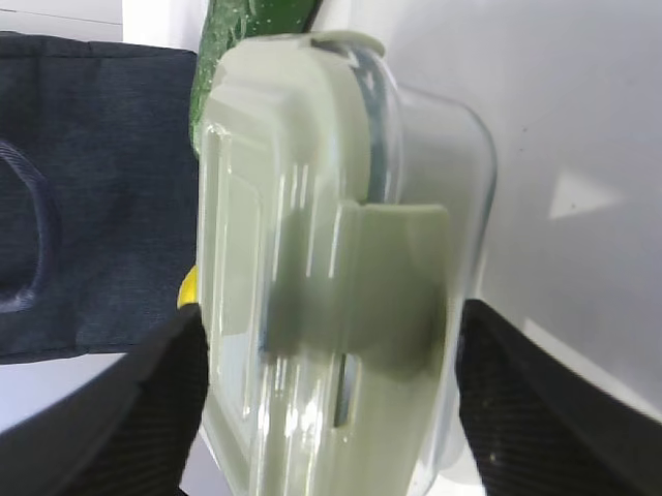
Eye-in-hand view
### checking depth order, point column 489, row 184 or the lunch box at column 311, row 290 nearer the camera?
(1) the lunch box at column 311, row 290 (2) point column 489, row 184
1

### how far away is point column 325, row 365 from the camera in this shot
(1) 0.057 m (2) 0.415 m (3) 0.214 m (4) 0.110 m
4

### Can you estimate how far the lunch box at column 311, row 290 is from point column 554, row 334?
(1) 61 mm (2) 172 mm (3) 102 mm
1

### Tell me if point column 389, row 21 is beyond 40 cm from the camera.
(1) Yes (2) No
2

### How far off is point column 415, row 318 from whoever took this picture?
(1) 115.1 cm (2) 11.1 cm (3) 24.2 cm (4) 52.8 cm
2

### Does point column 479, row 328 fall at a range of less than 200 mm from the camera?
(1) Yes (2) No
1

